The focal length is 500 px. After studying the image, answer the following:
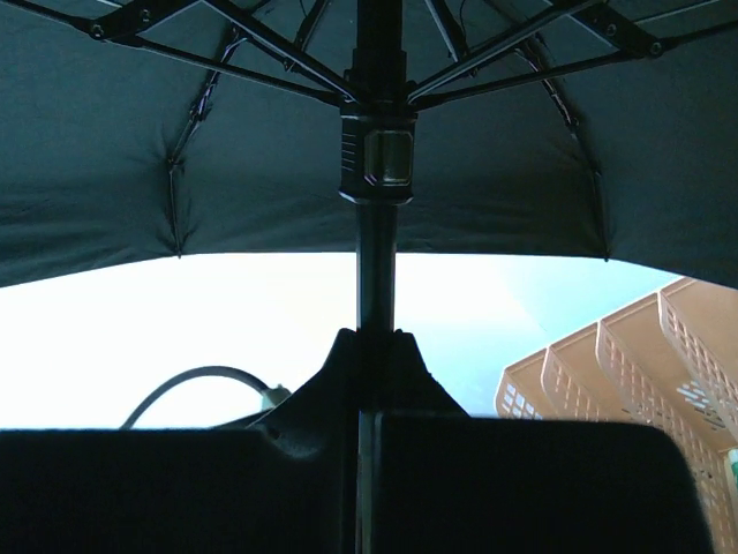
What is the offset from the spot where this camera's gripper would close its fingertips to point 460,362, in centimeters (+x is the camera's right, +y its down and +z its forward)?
(16.6, 13.9, 75.8)

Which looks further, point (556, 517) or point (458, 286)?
point (458, 286)

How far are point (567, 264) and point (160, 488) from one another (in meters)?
0.836

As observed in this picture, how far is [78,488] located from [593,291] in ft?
2.792

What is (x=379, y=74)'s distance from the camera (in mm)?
111

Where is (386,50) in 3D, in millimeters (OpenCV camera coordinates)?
(4, -51, 112)

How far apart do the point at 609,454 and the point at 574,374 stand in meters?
0.682

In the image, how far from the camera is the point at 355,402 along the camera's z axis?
0.092 metres

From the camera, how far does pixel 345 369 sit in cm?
10.8

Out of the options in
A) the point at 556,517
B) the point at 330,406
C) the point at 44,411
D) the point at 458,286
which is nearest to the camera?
the point at 556,517

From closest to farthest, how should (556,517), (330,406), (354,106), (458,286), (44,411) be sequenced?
(556,517), (330,406), (354,106), (44,411), (458,286)

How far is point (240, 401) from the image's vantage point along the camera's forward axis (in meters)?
0.802

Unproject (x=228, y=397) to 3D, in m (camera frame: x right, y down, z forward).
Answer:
(-0.218, 0.189, 0.798)

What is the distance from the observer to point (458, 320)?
36.18 inches

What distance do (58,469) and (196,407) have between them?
811 millimetres

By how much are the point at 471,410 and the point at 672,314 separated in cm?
43.8

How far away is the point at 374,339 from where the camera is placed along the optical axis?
12.5 centimetres

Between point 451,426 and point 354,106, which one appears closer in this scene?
point 451,426

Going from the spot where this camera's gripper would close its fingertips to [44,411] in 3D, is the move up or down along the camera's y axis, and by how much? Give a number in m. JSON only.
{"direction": "down", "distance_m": 0.172}

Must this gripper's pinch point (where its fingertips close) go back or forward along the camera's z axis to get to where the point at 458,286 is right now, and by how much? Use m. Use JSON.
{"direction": "forward", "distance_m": 0.781}

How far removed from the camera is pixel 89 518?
0.031 meters

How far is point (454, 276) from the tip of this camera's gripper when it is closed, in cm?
79.9

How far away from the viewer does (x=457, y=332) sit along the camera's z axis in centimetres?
91.5

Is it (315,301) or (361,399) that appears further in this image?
(315,301)

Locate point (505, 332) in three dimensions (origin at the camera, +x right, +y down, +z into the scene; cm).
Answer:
(26.3, 10.7, 94.2)

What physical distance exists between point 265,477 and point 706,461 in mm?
760

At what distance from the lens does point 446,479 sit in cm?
3.1
